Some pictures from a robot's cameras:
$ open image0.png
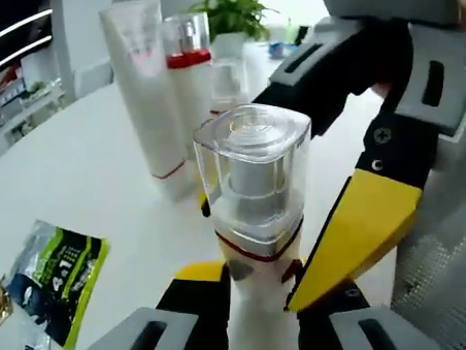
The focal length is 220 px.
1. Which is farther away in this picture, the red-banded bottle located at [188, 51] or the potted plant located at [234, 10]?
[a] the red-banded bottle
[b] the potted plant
[b]
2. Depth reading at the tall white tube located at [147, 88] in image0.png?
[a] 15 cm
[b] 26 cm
[a]
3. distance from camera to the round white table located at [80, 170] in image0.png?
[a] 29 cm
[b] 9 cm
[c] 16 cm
[a]
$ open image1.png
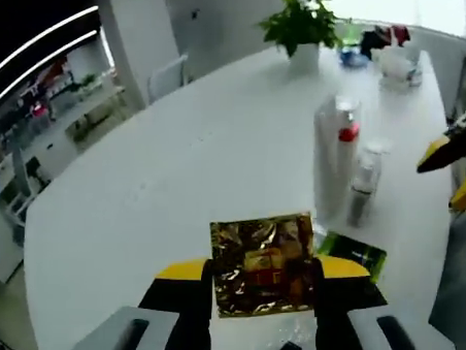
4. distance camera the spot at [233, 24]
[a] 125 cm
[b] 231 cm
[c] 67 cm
[b]
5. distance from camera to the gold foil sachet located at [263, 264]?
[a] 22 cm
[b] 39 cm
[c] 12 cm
[c]
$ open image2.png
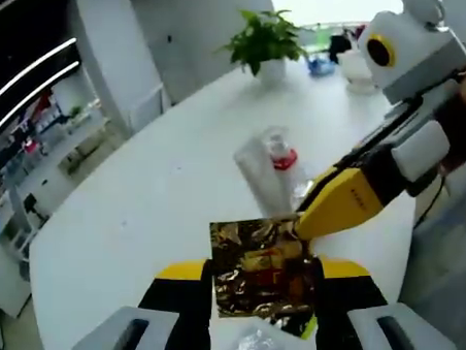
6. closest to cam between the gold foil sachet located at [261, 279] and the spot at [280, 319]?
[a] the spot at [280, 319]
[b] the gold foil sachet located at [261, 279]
[b]
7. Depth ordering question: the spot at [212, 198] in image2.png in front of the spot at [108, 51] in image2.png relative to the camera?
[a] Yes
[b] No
[a]
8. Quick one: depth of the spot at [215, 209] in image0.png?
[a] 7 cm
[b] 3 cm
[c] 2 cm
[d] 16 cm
[a]
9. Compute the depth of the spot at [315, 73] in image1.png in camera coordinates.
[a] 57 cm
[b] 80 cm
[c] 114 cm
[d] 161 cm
[b]
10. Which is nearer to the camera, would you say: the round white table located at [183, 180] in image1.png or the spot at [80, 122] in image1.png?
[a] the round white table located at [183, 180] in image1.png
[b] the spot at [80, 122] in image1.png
[a]
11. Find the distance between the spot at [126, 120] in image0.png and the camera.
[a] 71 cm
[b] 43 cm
[b]
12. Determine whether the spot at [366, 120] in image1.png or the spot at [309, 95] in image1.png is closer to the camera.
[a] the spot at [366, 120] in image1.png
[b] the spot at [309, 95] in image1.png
[a]
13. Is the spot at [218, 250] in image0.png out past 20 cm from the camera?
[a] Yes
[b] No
[b]
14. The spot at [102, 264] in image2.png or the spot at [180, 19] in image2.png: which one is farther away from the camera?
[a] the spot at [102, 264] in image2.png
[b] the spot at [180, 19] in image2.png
[b]
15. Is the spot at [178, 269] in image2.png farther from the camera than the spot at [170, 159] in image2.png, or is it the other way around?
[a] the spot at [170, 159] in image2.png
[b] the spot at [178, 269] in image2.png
[a]
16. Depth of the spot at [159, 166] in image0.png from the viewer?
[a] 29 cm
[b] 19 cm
[b]
